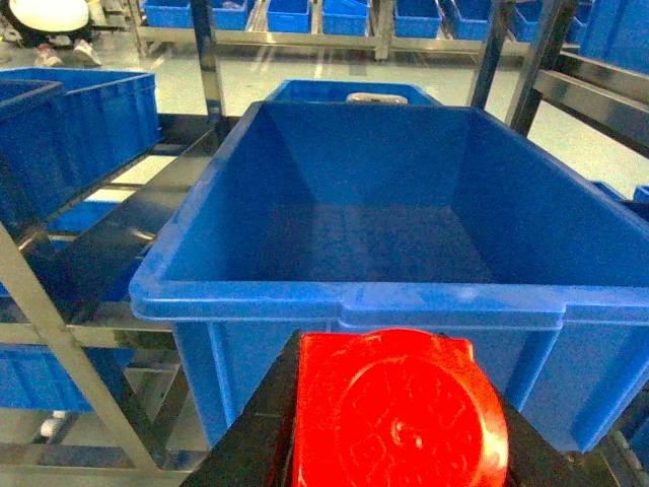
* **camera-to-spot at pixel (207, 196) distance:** 32.1 centimetres
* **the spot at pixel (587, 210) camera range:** 35.2 centimetres
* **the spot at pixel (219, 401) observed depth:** 26.9 centimetres
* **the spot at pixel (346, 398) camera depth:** 6.6 centimetres
